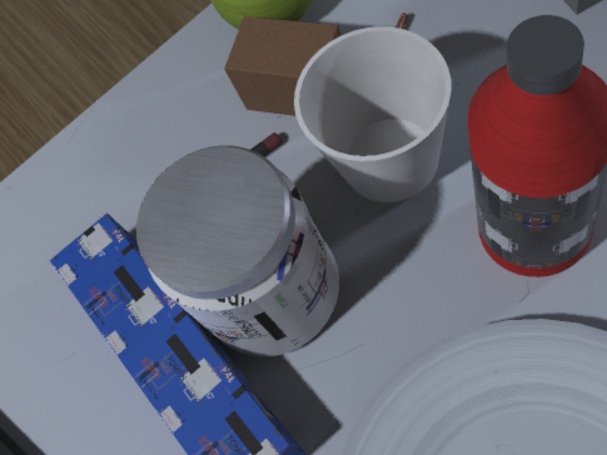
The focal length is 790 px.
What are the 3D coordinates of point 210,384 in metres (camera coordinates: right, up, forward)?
(-0.051, -0.086, 0.436)

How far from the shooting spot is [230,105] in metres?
0.557

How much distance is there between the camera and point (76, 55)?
5.038ft

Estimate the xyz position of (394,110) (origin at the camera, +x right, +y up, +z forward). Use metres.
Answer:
(0.059, 0.075, 0.510)

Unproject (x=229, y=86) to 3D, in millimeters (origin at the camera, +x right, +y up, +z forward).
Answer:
(-52, 100, 564)

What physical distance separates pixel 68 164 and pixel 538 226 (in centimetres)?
33.9

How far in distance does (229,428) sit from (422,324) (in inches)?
4.92

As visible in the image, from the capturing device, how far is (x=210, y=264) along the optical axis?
0.380 m

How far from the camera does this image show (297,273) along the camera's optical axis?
401 millimetres

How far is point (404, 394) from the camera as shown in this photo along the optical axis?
0.431 metres

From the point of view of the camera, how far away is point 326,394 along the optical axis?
1.499ft

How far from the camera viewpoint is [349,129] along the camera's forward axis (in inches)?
20.07

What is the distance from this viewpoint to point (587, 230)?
16.52 inches

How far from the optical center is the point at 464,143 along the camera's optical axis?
50.2cm

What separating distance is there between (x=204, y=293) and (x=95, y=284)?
0.416ft
